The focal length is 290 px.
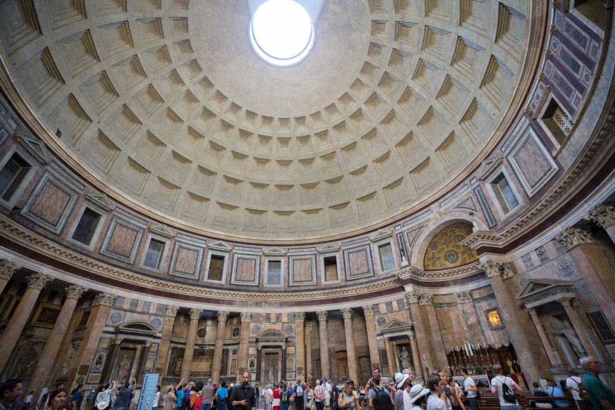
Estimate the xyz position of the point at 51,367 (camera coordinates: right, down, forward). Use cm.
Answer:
(-1283, 815, 1443)

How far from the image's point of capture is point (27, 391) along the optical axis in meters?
14.1

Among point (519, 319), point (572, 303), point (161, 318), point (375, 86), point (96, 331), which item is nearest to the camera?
point (572, 303)

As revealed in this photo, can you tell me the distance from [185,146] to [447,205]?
21151mm

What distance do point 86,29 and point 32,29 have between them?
285 cm

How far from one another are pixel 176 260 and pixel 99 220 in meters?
5.66

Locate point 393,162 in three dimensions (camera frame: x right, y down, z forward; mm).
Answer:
(7309, -3565, 24438)

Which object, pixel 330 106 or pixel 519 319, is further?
pixel 330 106

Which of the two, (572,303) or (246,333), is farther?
(246,333)

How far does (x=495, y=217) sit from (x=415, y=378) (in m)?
10.4

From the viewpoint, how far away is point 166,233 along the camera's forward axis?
2188cm

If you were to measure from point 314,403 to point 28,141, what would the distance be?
62.3ft

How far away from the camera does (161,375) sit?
18.0 m

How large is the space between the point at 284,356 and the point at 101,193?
16783mm

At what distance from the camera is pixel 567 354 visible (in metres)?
11.7

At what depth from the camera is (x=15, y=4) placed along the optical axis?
13.4 metres

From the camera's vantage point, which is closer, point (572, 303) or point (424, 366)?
point (572, 303)

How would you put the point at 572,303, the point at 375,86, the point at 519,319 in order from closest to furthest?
the point at 572,303
the point at 519,319
the point at 375,86

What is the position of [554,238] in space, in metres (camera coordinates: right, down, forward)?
(10.73, 1.46, 12.54)

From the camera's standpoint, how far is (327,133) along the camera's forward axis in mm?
26797

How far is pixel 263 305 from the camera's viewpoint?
22.7 meters

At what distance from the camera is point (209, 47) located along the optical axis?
22453 mm

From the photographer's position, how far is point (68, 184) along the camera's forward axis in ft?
56.0
